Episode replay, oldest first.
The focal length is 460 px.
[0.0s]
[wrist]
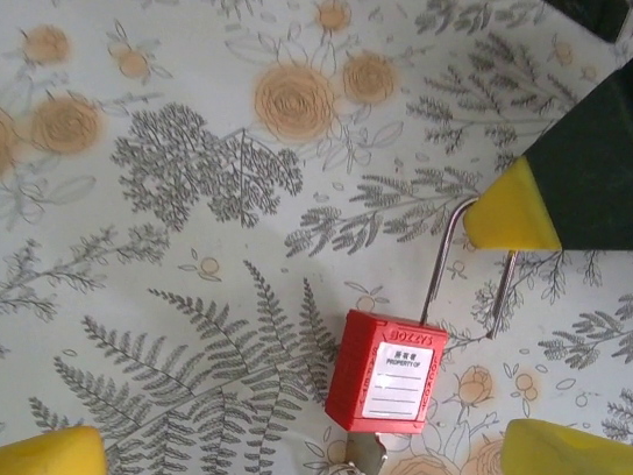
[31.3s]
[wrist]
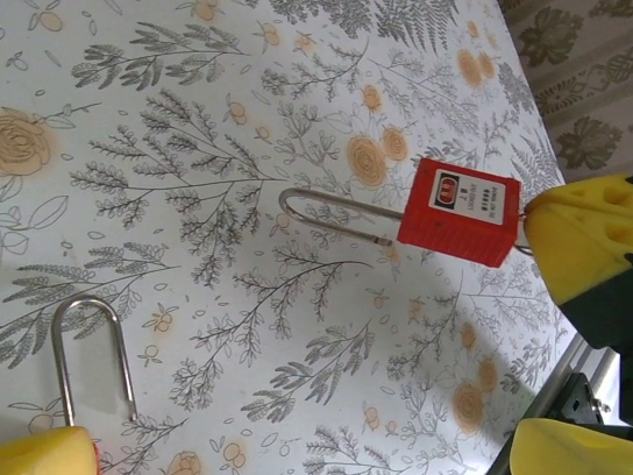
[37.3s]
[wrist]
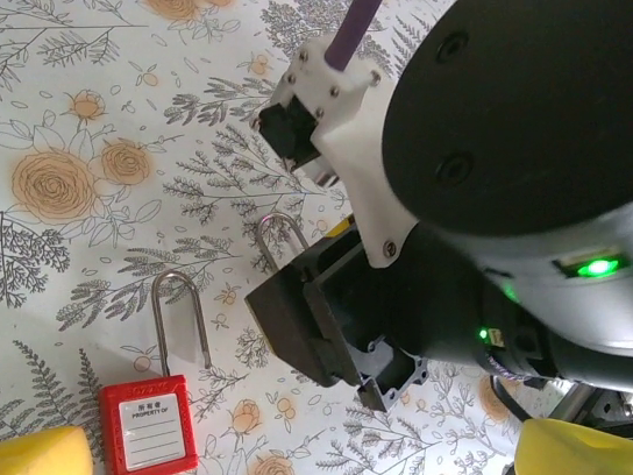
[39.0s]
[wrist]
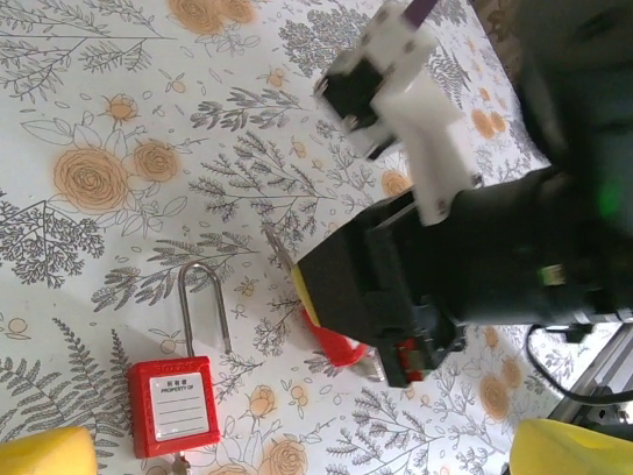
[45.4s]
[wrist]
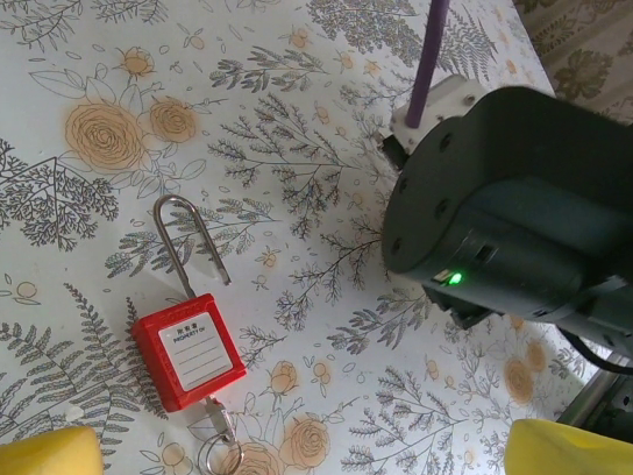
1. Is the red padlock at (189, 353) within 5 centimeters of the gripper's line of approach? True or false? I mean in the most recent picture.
false
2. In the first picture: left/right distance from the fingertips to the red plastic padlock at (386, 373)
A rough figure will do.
right by 3 centimeters
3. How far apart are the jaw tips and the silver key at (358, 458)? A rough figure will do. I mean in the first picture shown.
11 centimeters
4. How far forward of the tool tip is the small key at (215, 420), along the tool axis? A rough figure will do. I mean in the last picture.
10 centimeters
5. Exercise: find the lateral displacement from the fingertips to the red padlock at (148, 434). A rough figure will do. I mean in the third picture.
left by 7 centimeters
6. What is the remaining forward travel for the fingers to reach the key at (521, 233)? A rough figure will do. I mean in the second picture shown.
12 centimeters
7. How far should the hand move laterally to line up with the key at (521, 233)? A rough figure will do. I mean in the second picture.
right by 10 centimeters
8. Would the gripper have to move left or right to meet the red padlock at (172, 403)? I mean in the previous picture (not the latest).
left
